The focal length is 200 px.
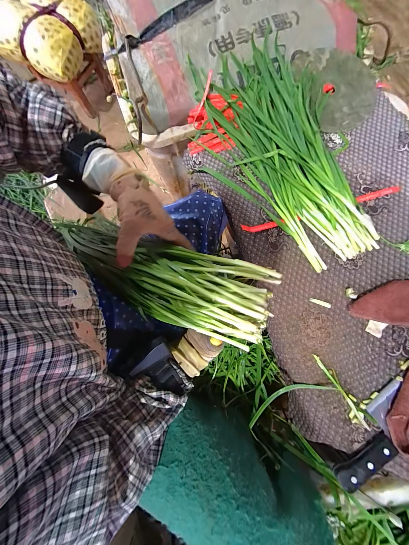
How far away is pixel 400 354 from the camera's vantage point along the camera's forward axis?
0.324 metres

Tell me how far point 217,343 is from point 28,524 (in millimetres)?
200

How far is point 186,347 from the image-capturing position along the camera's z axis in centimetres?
32.4

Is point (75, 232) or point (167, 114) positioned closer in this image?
point (75, 232)

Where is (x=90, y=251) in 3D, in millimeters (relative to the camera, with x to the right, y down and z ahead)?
(-194, -36, 334)

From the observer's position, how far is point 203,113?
461 millimetres

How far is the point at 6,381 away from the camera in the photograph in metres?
0.138

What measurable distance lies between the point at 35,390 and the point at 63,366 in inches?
0.93

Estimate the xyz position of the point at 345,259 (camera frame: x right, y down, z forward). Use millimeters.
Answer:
(260, -23, 361)

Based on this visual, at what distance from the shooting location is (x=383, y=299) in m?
0.322

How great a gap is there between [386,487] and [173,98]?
32.18 inches

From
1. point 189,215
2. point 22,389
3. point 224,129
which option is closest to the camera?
point 22,389

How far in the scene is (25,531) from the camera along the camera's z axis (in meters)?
0.139

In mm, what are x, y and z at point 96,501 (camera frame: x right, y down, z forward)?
(-104, 220, 188)

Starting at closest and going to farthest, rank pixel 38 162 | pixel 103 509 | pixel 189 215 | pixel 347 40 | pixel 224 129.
pixel 103 509 < pixel 38 162 < pixel 189 215 < pixel 224 129 < pixel 347 40

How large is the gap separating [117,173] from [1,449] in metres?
0.280

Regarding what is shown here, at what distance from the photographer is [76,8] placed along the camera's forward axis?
76.5cm

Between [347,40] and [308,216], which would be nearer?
[308,216]

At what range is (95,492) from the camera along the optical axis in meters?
0.190

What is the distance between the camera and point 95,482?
19.2cm

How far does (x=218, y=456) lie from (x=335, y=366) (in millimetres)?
231

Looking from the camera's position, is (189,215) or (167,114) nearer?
(189,215)

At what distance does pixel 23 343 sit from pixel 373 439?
0.466 meters
